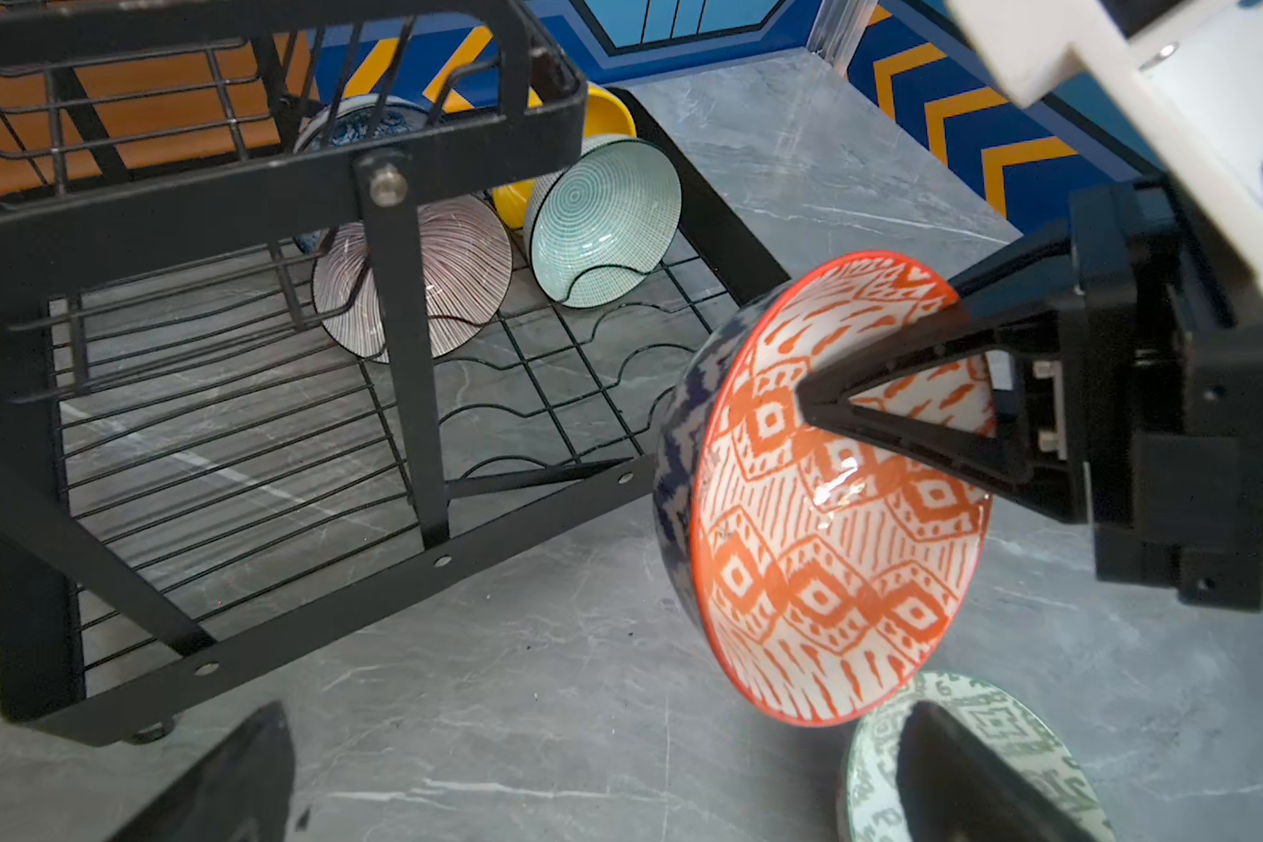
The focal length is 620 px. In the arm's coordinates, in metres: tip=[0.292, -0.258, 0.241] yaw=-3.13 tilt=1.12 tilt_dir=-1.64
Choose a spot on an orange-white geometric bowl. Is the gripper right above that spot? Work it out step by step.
Orange-white geometric bowl: at (834, 537)
Going straight down, the gripper lands at: (513, 840)
Offset right in the picture ~ 0.090 m
Offset up in the picture ~ 0.067 m
Picture right, in the arm's axes = (cos(yaw), sin(yaw)) = (cos(-3.13), sin(-3.13)) = (-1.000, -0.012)
Picture up, in the arm's axes = (-sin(yaw), cos(yaw)) = (0.012, -1.000)
Move = offset right * picture right + offset up * picture up = 0.090 * (-1.000, -0.012) + 0.067 * (0.012, -1.000) = (-0.089, -0.068) m
New position = tip + move = (0.292, -0.258) + (-0.089, -0.068) = (0.203, -0.326) m
Length of the move = sqrt((-0.089)**2 + (-0.068)**2) = 0.112 m
Lined up (within 0.02 m)? 0.112 >= 0.02, so no
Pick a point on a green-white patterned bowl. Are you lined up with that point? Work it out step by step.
Green-white patterned bowl: at (600, 222)
Going straight down, the gripper lands at: (513, 840)
Offset right in the picture ~ 0.035 m
Offset up in the picture ~ 0.338 m
Picture right, in the arm's axes = (cos(yaw), sin(yaw)) = (cos(-3.13), sin(-3.13)) = (-1.000, -0.012)
Picture up, in the arm's axes = (-sin(yaw), cos(yaw)) = (0.012, -1.000)
Move = offset right * picture right + offset up * picture up = 0.035 * (-1.000, -0.012) + 0.338 * (0.012, -1.000) = (-0.031, -0.338) m
New position = tip + move = (0.292, -0.258) + (-0.031, -0.338) = (0.261, -0.596) m
Length of the move = sqrt((-0.031)**2 + (-0.338)**2) = 0.339 m
Lined up (within 0.02 m)? 0.339 >= 0.02, so no
